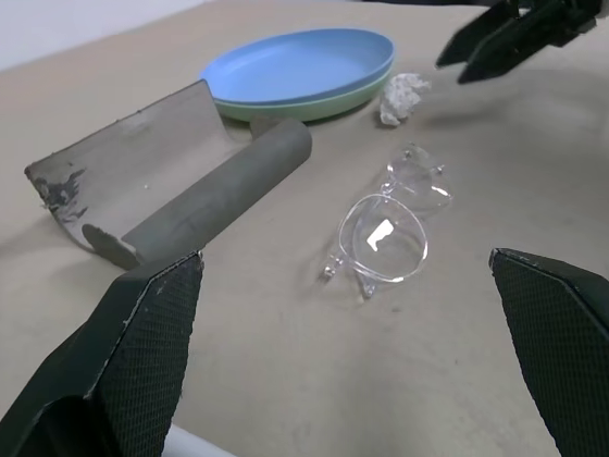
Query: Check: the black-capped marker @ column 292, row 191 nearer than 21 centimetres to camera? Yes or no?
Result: not in this picture
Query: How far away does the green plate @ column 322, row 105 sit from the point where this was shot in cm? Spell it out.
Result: thirty-six centimetres
